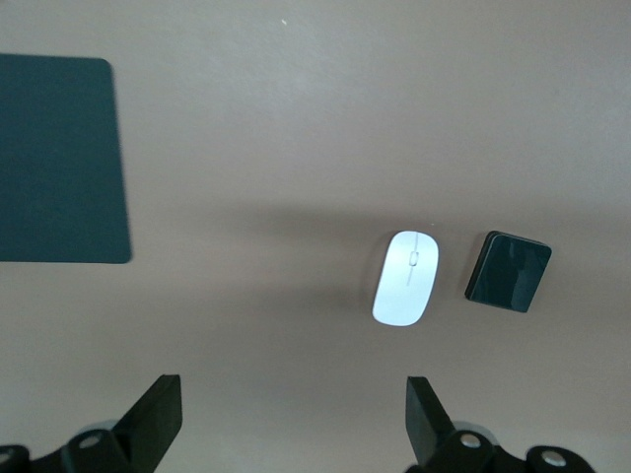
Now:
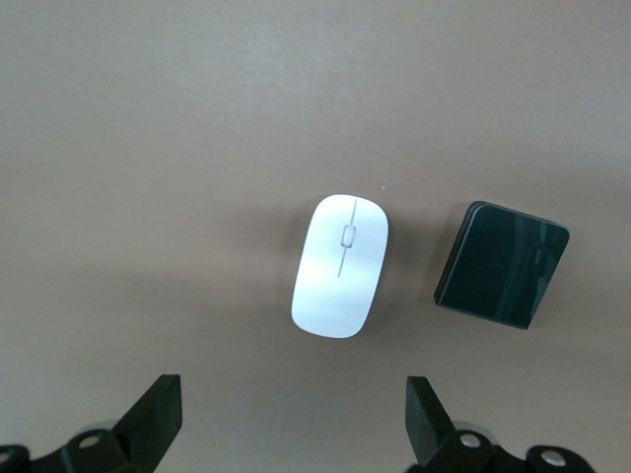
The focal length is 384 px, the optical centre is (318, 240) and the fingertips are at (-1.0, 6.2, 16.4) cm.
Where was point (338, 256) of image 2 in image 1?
[407, 271]
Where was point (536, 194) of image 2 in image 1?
[530, 225]
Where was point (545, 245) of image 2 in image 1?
[536, 259]
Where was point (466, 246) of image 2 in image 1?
[488, 261]
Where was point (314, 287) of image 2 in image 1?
[390, 292]
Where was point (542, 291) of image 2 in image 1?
[535, 288]
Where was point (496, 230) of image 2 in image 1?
[506, 251]
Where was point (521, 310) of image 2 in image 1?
[521, 301]
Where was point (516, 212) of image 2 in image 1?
[518, 237]
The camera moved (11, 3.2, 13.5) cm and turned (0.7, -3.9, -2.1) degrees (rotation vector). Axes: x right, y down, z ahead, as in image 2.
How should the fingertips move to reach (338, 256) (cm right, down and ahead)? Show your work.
Match in image 1: (407, 271)
Lens distortion: small
Without the rotation = (407, 271) rotated by (-0.7, 3.9, 2.1) degrees = (434, 280)
Disparity in x = 434 - 338 = 96 px
Pixels from centre = 434 - 318 = 116 px
Depth = (focal length * move right - pixels from centre * move ahead) / disparity = (384 * 11 - 116 * 13.5) / 96 = (4224 - 1566) / 96 = 2658 / 96 = 27.7 cm
Right of the camera = (x - centre x) * depth / focal length = (338 - 318) * 27.7 / 384 = 1.4 cm
Down from the camera = (y - centre y) * depth / focal length = (256 - 240) * 27.7 / 384 = 1.2 cm
Offset = (right, down, depth) - fingertips = (1.4, 1.2, 27.7) - (-1.0, 6.2, 16.4) = (2.4, -5.0, 11.3) cm
Is that point where the fingertips would close? no
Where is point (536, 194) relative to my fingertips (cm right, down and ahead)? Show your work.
Match in image 1: (530, 225)
Lens distortion: small
Without the rotation = (530, 225) rotated by (-0.7, 3.9, 2.1) degrees = (566, 238)
Disparity in y = 238 - 194 = 44 px
Pixels from centre = 238 - 240 = -2 px
Depth = (focal length * move down - pixels from centre * move ahead) / disparity = (384 * 3.2 - (-2) * 13.5) / 44 = (1228.8 - (-27)) / 44 = 1255.8 / 44 = 28.5 cm
Right of the camera: about 16.3 cm
Down from the camera: about -3.5 cm
Offset = (right, down, depth) - fingertips = (16.3, -3.5, 28.5) - (-1.0, 6.2, 16.4) = (17.3, -9.7, 12.1) cm
Is that point where the fingertips would close? no
